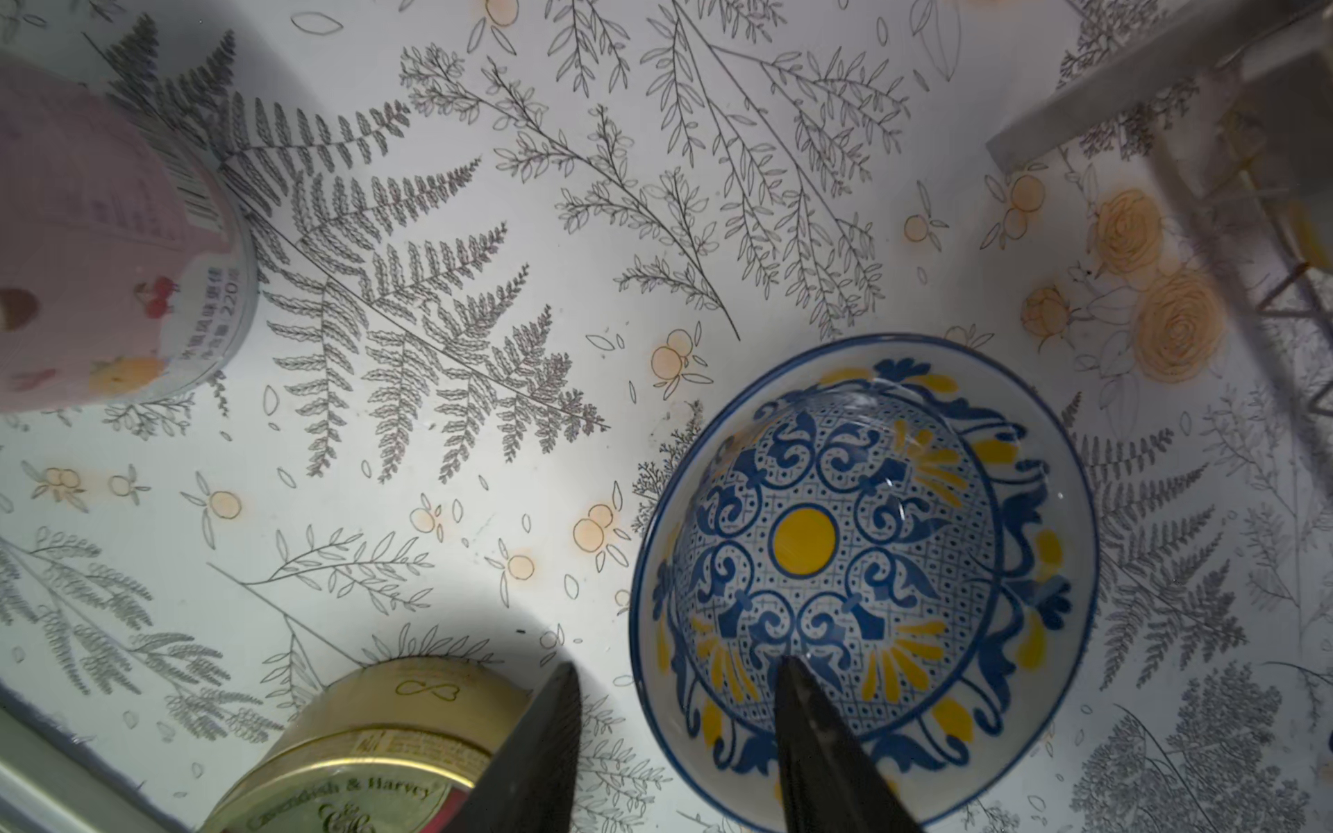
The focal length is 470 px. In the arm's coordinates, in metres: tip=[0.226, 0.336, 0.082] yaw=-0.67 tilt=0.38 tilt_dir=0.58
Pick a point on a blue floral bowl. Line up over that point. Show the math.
Blue floral bowl: pixel (872, 533)
Spot straight below the gripper: (667, 641)
Offset right in the picture ≈ 0.074 m
Offset up in the picture ≈ 0.008 m
Picture right, in the arm's axes = (cos(yaw), sin(yaw)) = (cos(-0.67), sin(-0.67)) = (0.784, -0.621)
Picture up, in the arm's axes = (-sin(yaw), cos(yaw)) = (0.621, 0.784)
Move = offset right × picture right + offset up × picture up = 0.074 × (0.784, -0.621) + 0.008 × (0.621, 0.784) = (0.063, -0.040) m
Target = tip + move = (0.226, 0.336) + (0.063, -0.040) = (0.289, 0.296) m
Distance to move = √(0.063² + (-0.040)²) = 0.075 m
Lined up to begin with (within 0.02 m)? 0.075 ≥ 0.02, so no
